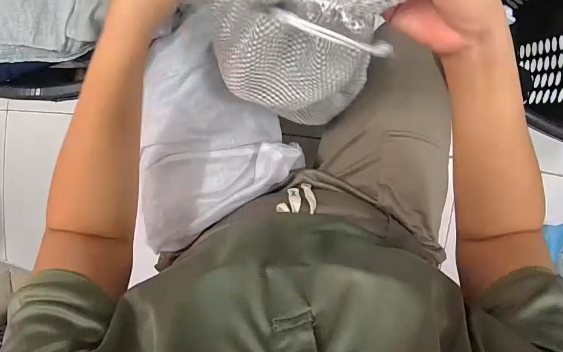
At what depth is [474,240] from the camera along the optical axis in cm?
29.6

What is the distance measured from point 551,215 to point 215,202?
2.819ft

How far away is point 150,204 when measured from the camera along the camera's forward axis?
43.8cm

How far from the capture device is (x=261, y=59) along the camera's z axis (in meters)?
0.33

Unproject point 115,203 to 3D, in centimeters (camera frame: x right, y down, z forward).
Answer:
(-14.4, 2.4, 29.9)

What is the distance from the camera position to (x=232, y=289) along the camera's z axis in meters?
0.25

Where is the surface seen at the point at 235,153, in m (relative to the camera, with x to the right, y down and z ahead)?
(-0.054, -0.026, 0.432)

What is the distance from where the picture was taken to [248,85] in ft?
1.22

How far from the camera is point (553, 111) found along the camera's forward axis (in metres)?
0.53

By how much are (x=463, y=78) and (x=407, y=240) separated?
0.24 metres

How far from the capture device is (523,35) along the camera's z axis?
0.65 meters

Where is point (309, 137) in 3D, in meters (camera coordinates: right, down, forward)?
(0.040, -0.055, 0.523)

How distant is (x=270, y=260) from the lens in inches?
11.30

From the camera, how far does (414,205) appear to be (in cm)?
44.6
